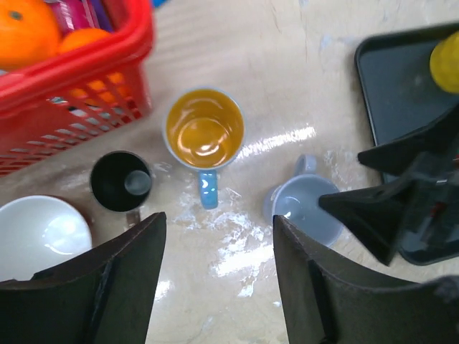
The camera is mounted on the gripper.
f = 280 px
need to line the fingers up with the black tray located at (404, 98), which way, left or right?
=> right
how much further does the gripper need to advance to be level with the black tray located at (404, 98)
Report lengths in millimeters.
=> approx. 292 mm
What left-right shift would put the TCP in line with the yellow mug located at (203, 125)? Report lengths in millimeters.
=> 32 mm to the left
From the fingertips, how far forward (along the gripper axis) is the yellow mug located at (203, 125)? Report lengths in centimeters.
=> approx. 22.6 cm
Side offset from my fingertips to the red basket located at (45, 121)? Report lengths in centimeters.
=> 15.0 cm to the left
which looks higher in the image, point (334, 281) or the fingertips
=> the fingertips
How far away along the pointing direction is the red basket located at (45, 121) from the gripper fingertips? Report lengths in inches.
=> approx. 4.3 in
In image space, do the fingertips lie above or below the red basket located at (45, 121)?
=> below
